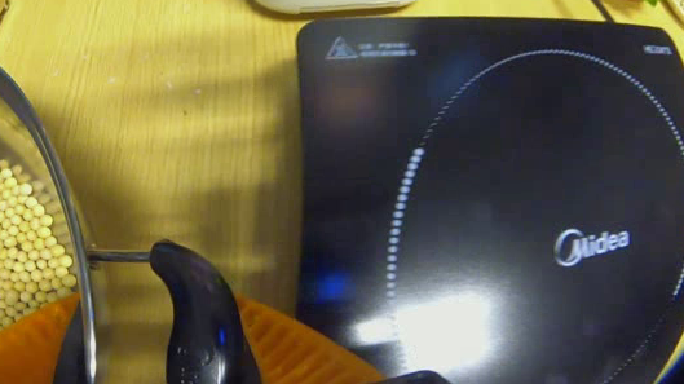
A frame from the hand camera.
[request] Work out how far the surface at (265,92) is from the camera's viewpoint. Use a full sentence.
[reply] The range from the camera to the surface at (265,92) is 24.8 centimeters.
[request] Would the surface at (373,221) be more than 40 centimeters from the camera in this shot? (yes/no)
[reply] no
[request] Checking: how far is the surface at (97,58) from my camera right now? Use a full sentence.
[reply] From the lens, the surface at (97,58) is about 24.4 centimeters away.
